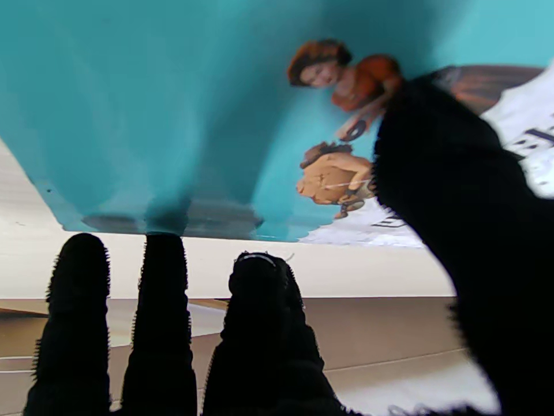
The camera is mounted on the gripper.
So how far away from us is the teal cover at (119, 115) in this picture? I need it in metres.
0.083 metres
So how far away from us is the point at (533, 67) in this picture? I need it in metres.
0.083 metres
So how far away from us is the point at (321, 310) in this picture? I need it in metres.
0.454 metres
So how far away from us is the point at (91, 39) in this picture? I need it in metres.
0.063 metres
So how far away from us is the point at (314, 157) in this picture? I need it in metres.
0.105 metres
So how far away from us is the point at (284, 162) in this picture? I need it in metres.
0.107 metres
